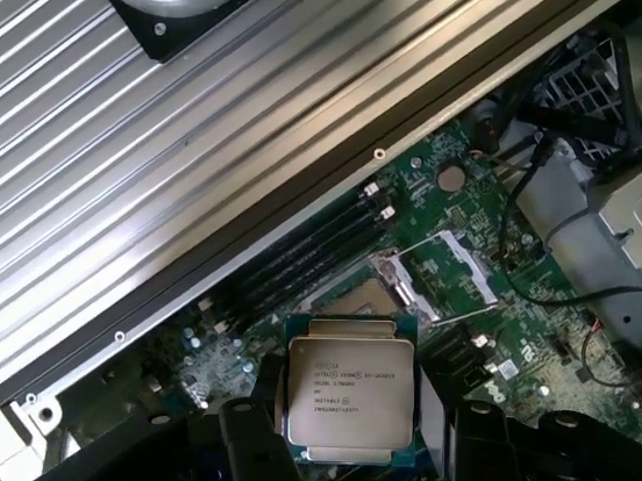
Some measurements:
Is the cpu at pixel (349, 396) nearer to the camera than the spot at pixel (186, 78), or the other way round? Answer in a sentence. The cpu at pixel (349, 396) is the nearer one.
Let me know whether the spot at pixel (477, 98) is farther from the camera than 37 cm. no
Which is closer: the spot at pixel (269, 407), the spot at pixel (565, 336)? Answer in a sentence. The spot at pixel (269, 407) is the nearer one.
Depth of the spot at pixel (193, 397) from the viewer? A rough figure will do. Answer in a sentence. The spot at pixel (193, 397) sits about 36 cm away.
